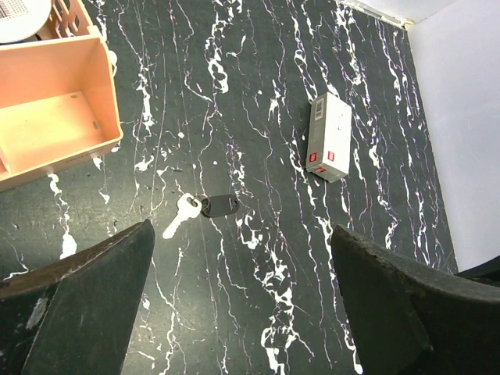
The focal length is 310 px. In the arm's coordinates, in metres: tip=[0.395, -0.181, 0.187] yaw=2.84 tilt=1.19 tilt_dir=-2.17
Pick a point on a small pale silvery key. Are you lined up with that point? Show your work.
Small pale silvery key: at (190, 210)
Going straight down, the gripper lands at: (135, 242)
Gap right in the picture ≈ 0.053 m
Gap up in the picture ≈ 0.034 m
Picture right, in the arm's axes = (cos(yaw), sin(yaw)) = (cos(2.84), sin(2.84)) = (-0.955, 0.297)
Picture up, in the arm's axes = (-sin(yaw), cos(yaw)) = (-0.297, -0.955)
Move = gap right · picture right + gap up · picture up = 0.053 · (-0.955, 0.297) + 0.034 · (-0.297, -0.955) = (-0.061, -0.017) m
Target = tip + move = (0.395, -0.181) + (-0.061, -0.017) = (0.334, -0.198) m
Distance to move = √((-0.061)² + (-0.017)²) = 0.063 m
Lined up (within 0.02 m)? 0.063 ≥ 0.02, so no
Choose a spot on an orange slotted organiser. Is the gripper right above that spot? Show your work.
Orange slotted organiser: at (59, 121)
Going straight down, the gripper lands at: (135, 242)
Gap right in the picture ≈ -0.074 m
Gap up in the picture ≈ 0.100 m
Picture right, in the arm's axes = (cos(yaw), sin(yaw)) = (cos(2.84), sin(2.84)) = (-0.955, 0.297)
Picture up, in the arm's axes = (-sin(yaw), cos(yaw)) = (-0.297, -0.955)
Move = gap right · picture right + gap up · picture up = -0.074 · (-0.955, 0.297) + 0.100 · (-0.297, -0.955) = (0.041, -0.117) m
Target = tip + move = (0.395, -0.181) + (0.041, -0.117) = (0.436, -0.298) m
Distance to move = √(0.041² + (-0.117)²) = 0.124 m
Lined up (within 0.02 m)? 0.124 ≥ 0.02, so no
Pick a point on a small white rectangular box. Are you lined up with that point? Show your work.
Small white rectangular box: at (329, 144)
Going straight down, the gripper lands at: (135, 242)
Gap right in the picture ≈ 0.235 m
Gap up in the picture ≈ 0.136 m
Picture right, in the arm's axes = (cos(yaw), sin(yaw)) = (cos(2.84), sin(2.84)) = (-0.955, 0.297)
Picture up, in the arm's axes = (-sin(yaw), cos(yaw)) = (-0.297, -0.955)
Move = gap right · picture right + gap up · picture up = 0.235 · (-0.955, 0.297) + 0.136 · (-0.297, -0.955) = (-0.265, -0.060) m
Target = tip + move = (0.395, -0.181) + (-0.265, -0.060) = (0.130, -0.241) m
Distance to move = √((-0.265)² + (-0.060)²) = 0.272 m
Lined up (within 0.02 m)? 0.272 ≥ 0.02, so no
